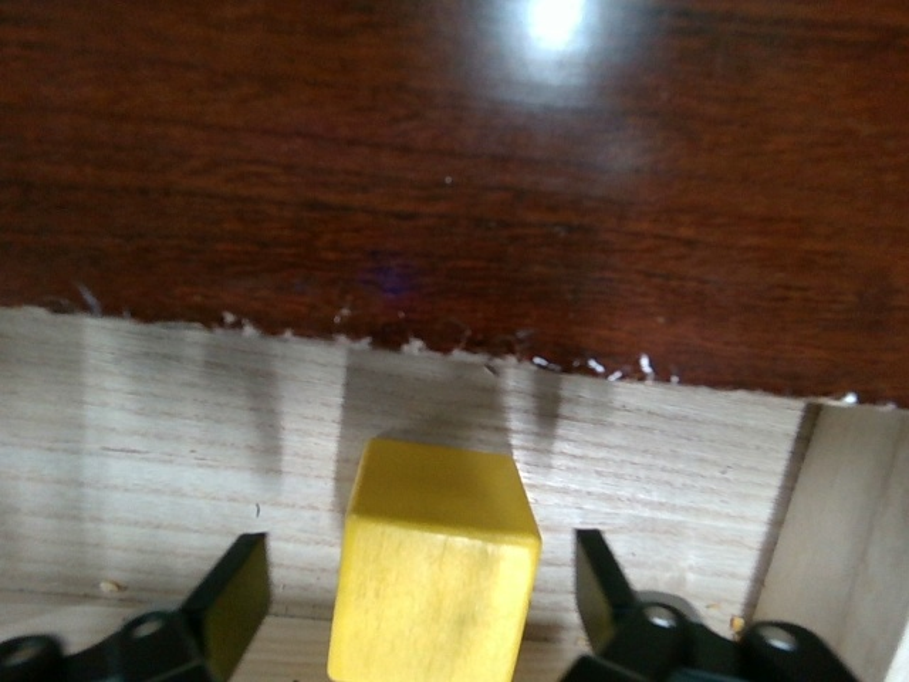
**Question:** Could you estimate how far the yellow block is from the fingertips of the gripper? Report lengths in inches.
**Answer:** 1.4

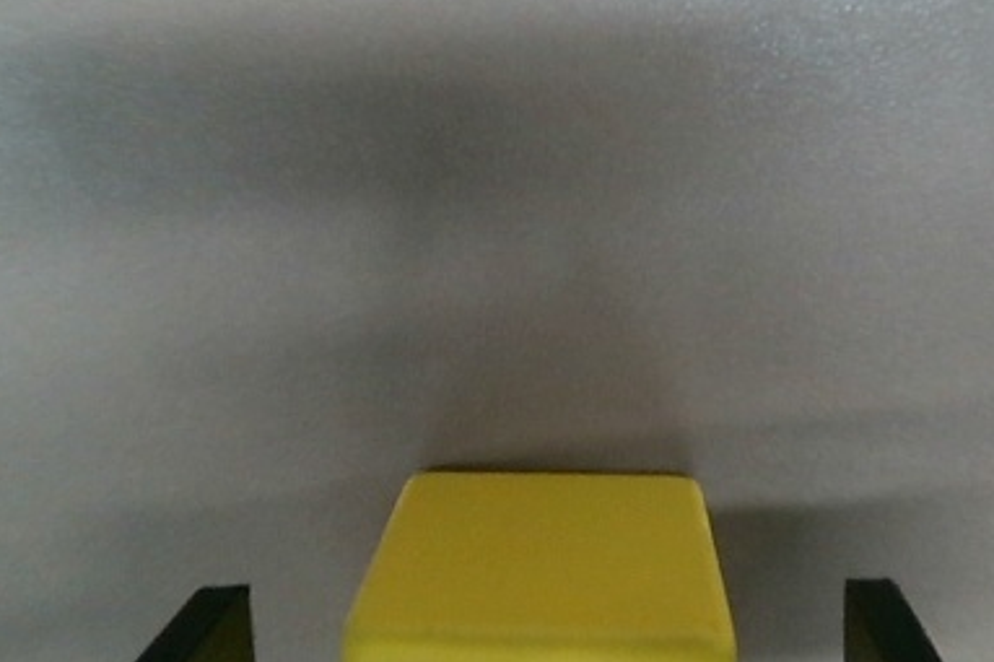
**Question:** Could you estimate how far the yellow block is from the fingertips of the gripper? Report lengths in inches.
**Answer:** 1.5

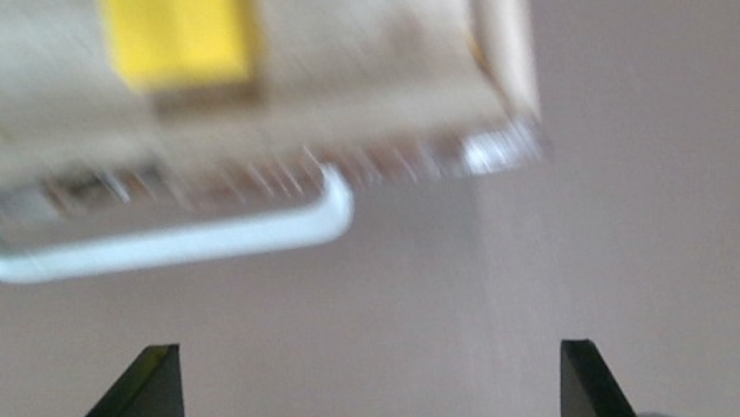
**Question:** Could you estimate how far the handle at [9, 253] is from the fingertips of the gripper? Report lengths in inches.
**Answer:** 7.5

